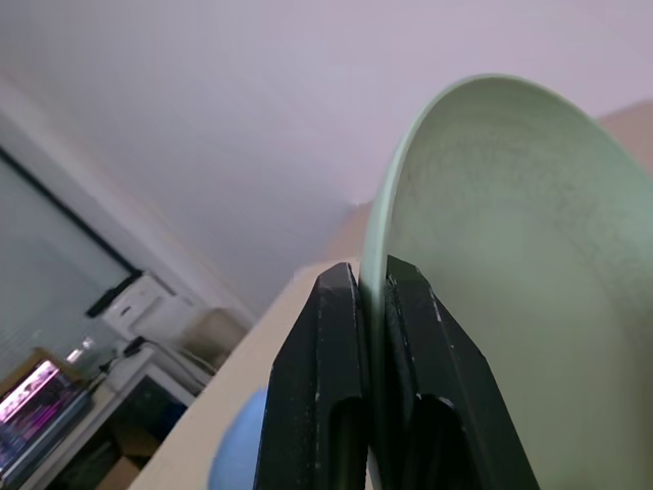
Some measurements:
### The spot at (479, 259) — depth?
About 0.142 meters.

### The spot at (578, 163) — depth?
About 0.172 meters.

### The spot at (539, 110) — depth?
About 0.158 meters.

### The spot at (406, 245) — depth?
About 0.119 meters.

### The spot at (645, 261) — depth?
About 0.174 meters.

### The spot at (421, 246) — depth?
About 0.125 meters.

